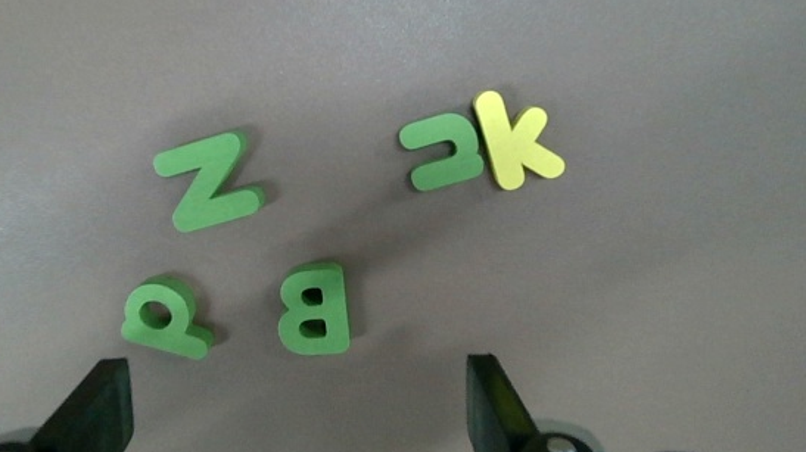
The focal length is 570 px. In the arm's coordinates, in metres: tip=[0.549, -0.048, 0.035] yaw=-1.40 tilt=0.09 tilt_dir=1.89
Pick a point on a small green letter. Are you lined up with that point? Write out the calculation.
Small green letter: pixel (313, 324)
Where the gripper would land: (314, 316)
Error right in the picture ~ -0.001 m
Error up in the picture ~ -0.006 m
Picture right, in the arm's axes = (cos(yaw), sin(yaw)) = (cos(-1.40), sin(-1.40)) = (0.170, -0.985)
Picture up, in the arm's axes = (-sin(yaw), cos(yaw)) = (0.985, 0.170)
Move = error right * picture right + error up * picture up = -0.001 * (0.170, -0.985) + (-0.006) * (0.985, 0.170) = (-0.006, 0.000) m
Target = tip + move = (0.549, -0.048) + (-0.006, 0.000) = (0.543, -0.048) m
Distance to move = sqrt((-0.006)**2 + 0.000**2) = 0.006 m
Lined up (within 0.02 m)? 0.006 < 0.02, so yes
